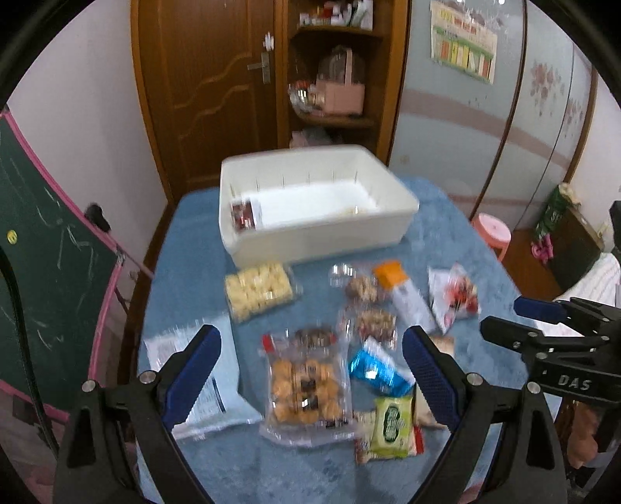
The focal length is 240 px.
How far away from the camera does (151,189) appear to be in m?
1.247

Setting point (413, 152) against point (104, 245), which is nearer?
point (104, 245)

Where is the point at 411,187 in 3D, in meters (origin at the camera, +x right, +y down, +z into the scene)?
(0.266, -0.197, 0.556)

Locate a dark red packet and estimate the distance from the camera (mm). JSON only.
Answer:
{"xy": [242, 215], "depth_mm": 432}

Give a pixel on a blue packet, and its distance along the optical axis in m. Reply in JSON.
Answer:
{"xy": [373, 368], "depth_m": 0.250}

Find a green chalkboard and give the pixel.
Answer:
[45, 271]

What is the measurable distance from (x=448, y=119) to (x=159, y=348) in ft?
4.030

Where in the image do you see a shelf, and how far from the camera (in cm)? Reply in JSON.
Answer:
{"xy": [339, 121], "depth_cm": 83.7}

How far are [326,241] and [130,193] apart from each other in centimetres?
124.3

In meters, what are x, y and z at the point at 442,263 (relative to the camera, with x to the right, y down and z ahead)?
(0.244, 0.000, 0.386)

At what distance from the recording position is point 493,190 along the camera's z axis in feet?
3.724

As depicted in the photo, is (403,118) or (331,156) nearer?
(331,156)

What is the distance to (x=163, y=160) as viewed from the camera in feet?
4.241

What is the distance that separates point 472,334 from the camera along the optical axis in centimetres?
29.0

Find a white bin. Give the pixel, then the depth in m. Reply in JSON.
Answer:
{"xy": [321, 236], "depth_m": 0.342}

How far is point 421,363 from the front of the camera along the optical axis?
0.285 ft

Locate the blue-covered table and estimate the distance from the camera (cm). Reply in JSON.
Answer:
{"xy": [186, 271], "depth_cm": 36.1}

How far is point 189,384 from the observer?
7.3 cm

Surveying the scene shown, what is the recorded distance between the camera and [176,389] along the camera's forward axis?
0.063 metres

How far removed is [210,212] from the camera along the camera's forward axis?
464 millimetres

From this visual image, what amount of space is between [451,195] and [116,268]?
1.548 m

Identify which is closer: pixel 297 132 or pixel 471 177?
pixel 471 177

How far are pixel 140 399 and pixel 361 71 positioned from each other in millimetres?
1134
